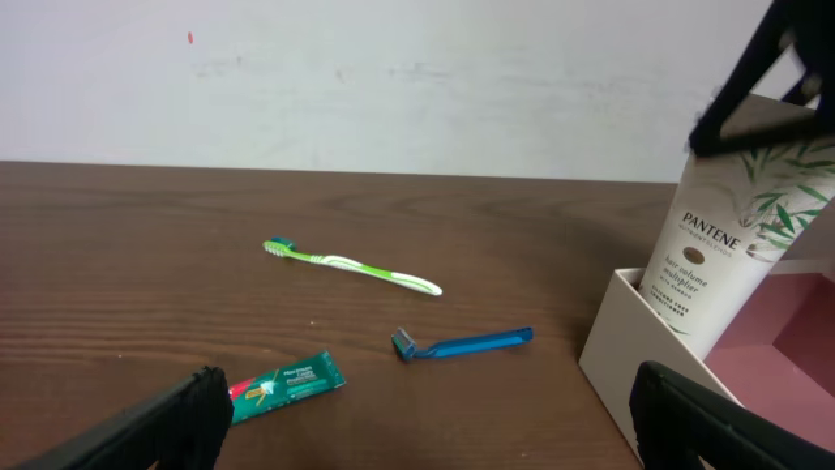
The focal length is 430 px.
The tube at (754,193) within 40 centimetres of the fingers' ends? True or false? true
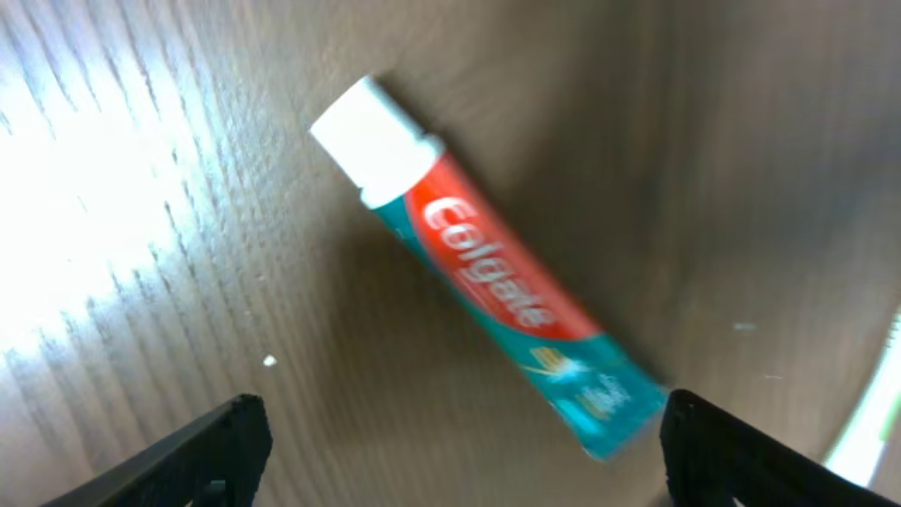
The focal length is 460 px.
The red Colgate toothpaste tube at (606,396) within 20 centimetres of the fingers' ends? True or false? true
